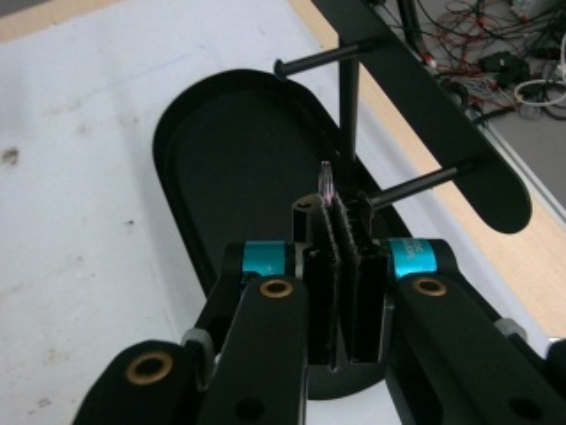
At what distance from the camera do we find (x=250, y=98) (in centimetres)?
38.3

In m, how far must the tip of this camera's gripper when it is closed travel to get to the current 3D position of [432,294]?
0.048

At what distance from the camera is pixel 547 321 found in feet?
0.953

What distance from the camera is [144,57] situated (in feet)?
1.396

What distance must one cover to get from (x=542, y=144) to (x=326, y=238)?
1286 mm

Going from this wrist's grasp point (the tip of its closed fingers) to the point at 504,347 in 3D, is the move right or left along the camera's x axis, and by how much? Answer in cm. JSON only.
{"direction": "right", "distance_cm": 2.2}

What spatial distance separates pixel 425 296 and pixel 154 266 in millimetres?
280

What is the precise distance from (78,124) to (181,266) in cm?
19.6

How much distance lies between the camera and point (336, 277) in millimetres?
82

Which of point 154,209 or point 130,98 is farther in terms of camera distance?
point 130,98

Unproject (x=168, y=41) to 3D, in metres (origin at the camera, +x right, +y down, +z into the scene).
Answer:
(-0.129, -0.193, 0.434)

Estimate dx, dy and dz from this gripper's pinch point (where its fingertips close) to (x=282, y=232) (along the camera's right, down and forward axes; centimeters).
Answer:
(-1.1, 1.0, 20.7)

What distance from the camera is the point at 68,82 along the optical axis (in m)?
0.416

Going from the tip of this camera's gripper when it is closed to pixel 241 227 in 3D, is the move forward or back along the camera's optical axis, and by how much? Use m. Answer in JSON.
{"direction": "forward", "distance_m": 0.211}

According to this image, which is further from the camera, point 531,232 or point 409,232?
point 531,232

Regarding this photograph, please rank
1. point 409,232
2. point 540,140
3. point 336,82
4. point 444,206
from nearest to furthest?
point 409,232 → point 444,206 → point 336,82 → point 540,140

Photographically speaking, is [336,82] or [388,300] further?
[336,82]

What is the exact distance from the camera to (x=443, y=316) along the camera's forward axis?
2.47 inches

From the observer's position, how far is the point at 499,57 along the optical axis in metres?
1.209

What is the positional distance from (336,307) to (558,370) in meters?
0.040

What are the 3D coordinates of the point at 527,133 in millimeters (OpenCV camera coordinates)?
(732, -235, 1132)

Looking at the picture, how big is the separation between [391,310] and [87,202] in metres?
0.333

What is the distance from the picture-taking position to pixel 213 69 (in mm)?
406

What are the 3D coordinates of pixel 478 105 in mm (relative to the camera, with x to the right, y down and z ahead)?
(599, -328, 1165)

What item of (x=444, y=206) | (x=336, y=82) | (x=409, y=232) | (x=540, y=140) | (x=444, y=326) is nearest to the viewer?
(x=444, y=326)

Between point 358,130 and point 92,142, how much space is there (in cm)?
25.7

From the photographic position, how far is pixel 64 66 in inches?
16.84
